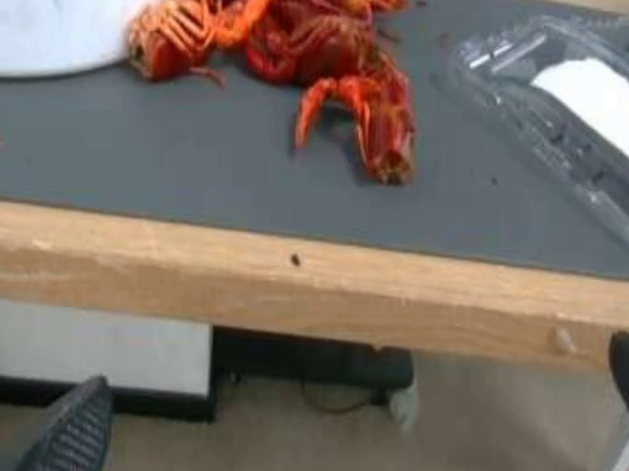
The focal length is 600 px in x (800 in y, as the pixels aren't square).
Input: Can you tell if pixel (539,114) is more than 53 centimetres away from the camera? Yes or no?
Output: no
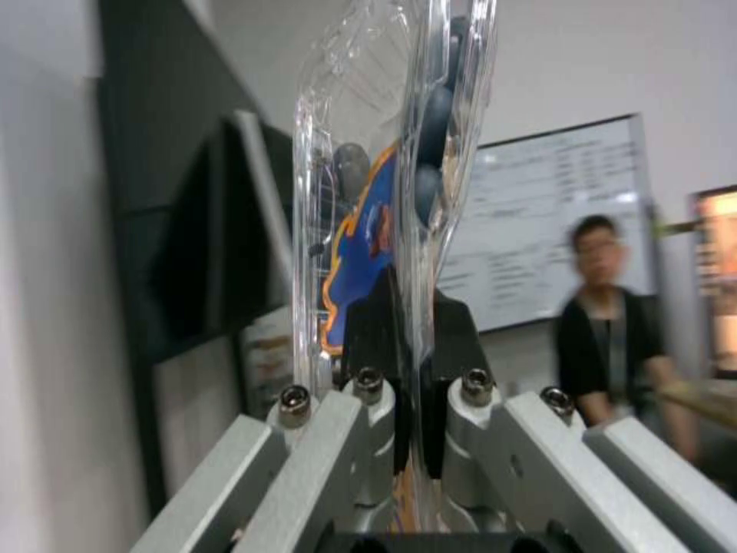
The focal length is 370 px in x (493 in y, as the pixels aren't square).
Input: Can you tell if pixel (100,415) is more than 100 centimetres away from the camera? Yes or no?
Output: no
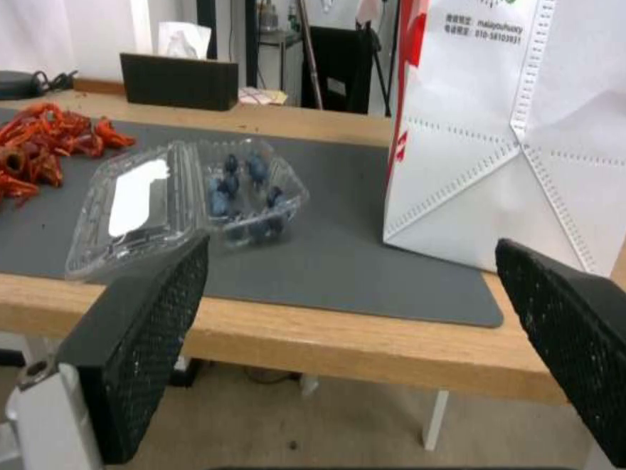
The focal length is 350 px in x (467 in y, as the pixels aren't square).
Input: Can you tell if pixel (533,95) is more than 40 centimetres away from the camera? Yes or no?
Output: no
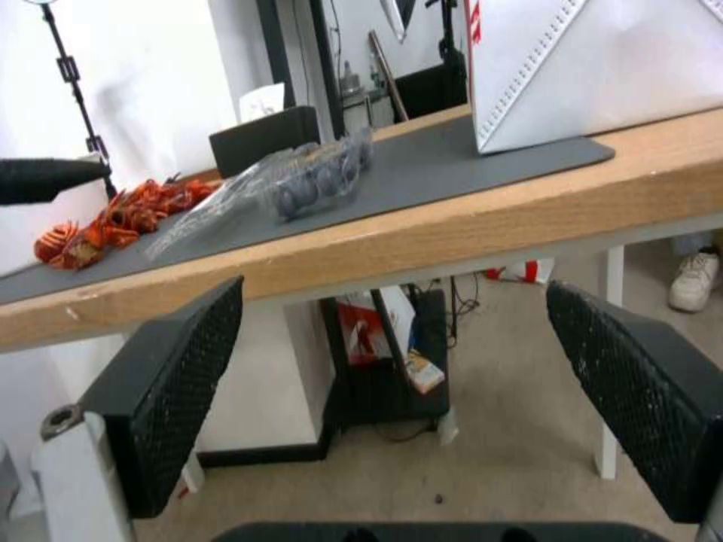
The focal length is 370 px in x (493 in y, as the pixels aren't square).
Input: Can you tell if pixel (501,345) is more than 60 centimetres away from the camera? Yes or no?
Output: yes
